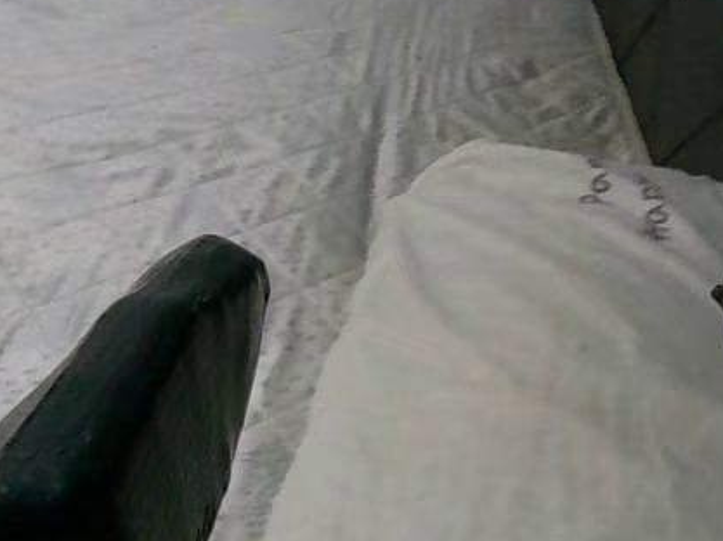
Q1. If I'm looking through this camera, how far away is point 664,378?
[a] 34.9 cm
[b] 49.1 cm
[c] 69.0 cm
[d] 97.0 cm
A1. a

Q2. Point 581,73 — depth?
[a] 96.9 cm
[b] 34.9 cm
[c] 49.0 cm
[d] 69.0 cm
A2. a

Q3. From the camera, how far is point 444,32?
[a] 105.8 cm
[b] 166.3 cm
A3. a

